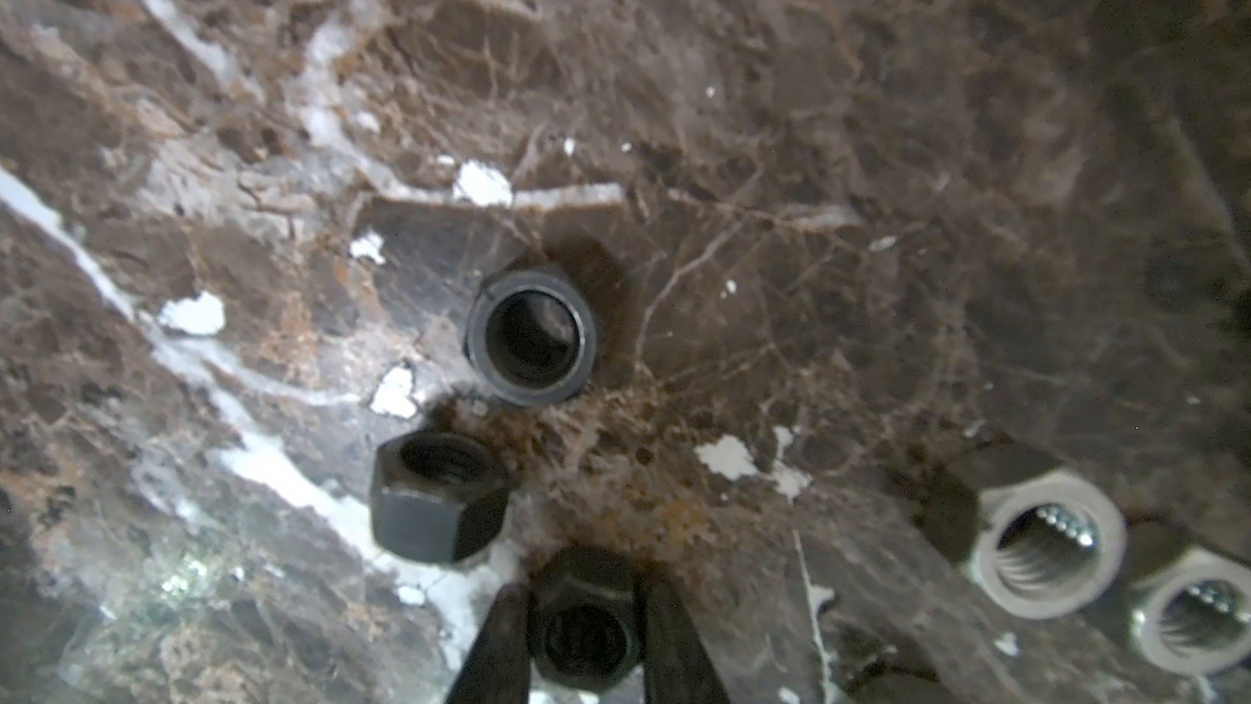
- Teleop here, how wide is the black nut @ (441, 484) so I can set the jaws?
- 2.1 cm
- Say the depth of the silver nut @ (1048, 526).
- 8.6 cm
